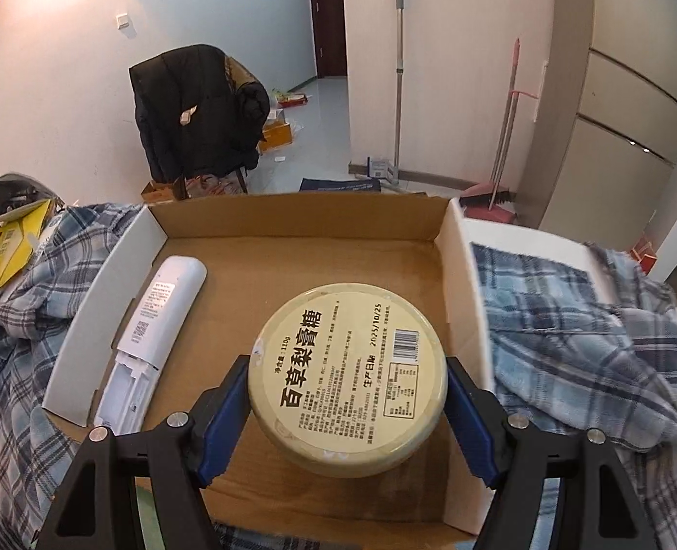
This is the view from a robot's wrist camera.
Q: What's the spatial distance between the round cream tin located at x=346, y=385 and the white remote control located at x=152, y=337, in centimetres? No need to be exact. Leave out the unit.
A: 14
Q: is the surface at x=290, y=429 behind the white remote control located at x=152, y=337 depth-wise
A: No.
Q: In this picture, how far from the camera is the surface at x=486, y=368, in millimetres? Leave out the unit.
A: 108
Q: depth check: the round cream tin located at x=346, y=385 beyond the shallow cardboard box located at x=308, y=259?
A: No.
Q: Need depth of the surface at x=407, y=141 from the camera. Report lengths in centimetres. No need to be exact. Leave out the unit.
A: 139
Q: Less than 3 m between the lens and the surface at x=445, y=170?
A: Yes.
